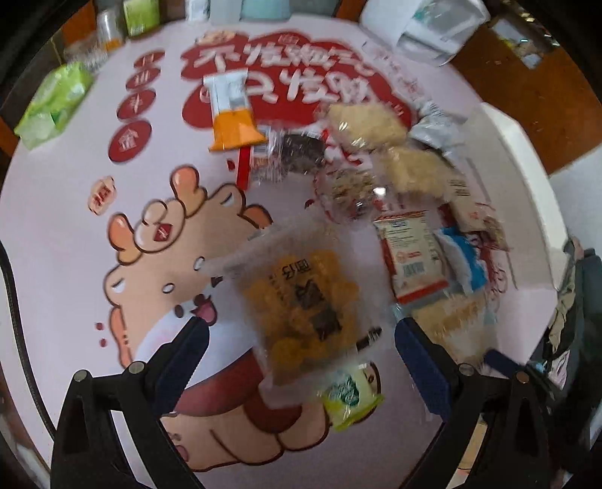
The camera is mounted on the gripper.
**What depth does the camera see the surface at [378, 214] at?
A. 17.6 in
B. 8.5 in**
B.

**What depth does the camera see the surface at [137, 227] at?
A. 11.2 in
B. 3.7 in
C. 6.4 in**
C.

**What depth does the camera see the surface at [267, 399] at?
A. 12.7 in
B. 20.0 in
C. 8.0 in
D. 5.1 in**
D.

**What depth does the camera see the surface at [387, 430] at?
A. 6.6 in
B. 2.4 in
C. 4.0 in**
A.

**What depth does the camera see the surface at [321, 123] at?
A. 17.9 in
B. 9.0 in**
B.

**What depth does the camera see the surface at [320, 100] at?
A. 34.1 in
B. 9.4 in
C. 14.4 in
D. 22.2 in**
B.

